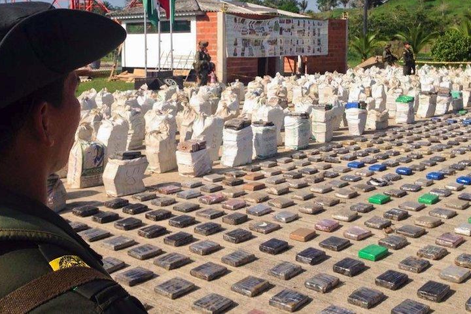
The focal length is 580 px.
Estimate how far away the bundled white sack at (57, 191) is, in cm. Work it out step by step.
Opposite edges: (57, 174), (57, 212)
Physical size ≈ 35.6 cm
Size in the image = 212 − 174 = 38 px
Depth = focal length × physical size / size in the image = 580 × 35.6 / 38 = 543.4 cm
